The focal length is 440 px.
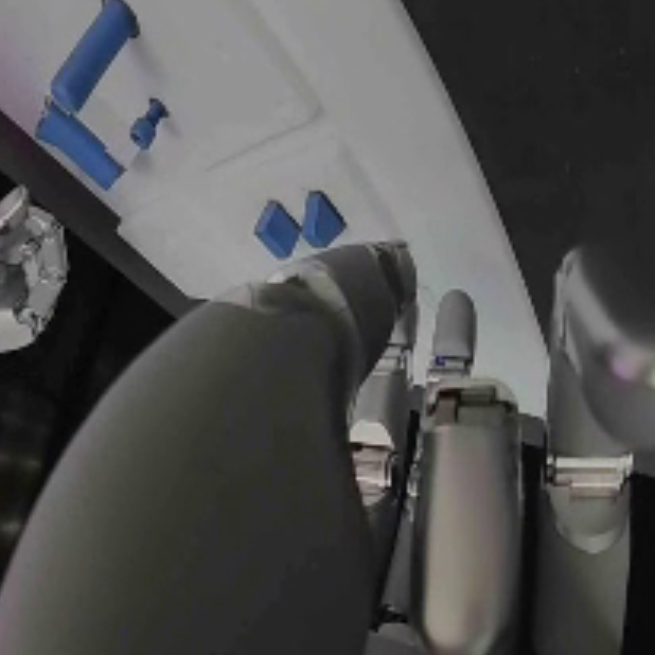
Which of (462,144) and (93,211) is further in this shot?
(93,211)

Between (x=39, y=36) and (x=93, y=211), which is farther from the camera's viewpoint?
(x=93, y=211)

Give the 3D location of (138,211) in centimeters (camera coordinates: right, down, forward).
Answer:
(-14.8, -7.6, 31.7)

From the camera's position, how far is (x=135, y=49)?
0.16 metres

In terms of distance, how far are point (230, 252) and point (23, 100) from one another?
7.17 inches

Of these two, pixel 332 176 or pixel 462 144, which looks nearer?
pixel 462 144

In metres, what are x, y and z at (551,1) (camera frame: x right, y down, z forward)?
(0.062, -0.072, 0.099)

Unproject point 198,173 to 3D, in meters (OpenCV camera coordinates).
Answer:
(-0.070, -0.069, 0.227)

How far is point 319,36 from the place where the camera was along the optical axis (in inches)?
5.27

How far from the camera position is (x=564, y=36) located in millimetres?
104

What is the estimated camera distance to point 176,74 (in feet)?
0.55

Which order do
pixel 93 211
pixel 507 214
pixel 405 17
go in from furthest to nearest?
pixel 93 211 → pixel 507 214 → pixel 405 17

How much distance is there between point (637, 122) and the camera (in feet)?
0.36

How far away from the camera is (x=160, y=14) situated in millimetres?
143

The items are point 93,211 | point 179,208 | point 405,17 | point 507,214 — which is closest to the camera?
point 405,17

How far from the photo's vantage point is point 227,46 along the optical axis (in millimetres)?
146

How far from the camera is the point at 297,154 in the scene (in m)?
0.18

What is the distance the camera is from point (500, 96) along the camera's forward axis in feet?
0.43

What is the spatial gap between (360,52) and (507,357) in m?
0.16

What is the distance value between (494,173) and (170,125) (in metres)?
0.15

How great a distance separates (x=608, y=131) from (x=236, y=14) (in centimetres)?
12.6

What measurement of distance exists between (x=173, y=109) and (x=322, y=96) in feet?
0.26
